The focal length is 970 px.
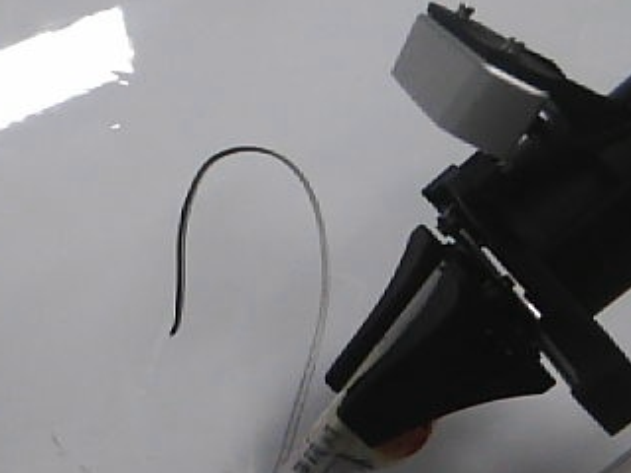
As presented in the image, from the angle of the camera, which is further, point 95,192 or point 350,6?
point 350,6

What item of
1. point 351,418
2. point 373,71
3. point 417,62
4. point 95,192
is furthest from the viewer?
point 373,71

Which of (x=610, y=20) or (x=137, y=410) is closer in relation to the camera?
(x=137, y=410)

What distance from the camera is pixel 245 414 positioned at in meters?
0.38

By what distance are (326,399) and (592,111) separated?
15.6cm

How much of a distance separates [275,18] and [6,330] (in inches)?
8.20

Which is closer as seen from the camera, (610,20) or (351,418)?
(351,418)

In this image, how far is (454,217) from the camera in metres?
0.33

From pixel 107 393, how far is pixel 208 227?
87 mm

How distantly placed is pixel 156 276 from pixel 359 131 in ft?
0.44

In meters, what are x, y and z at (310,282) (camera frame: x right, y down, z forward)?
(-0.002, 0.020, 0.417)

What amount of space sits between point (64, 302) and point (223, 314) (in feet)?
0.21

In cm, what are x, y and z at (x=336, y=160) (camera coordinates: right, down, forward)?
(0.9, -3.5, 45.2)

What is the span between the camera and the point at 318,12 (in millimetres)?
486

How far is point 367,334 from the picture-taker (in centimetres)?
37.0

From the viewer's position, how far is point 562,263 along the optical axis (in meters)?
0.32

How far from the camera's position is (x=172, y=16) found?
444 mm

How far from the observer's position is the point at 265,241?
1.361 ft

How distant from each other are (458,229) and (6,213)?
169 millimetres

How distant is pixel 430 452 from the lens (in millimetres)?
409

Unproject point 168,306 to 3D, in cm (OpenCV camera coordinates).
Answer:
(-5.8, 2.8, 38.0)

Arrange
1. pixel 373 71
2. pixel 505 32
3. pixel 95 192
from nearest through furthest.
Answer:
pixel 95 192 → pixel 373 71 → pixel 505 32

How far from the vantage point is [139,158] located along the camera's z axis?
0.40m
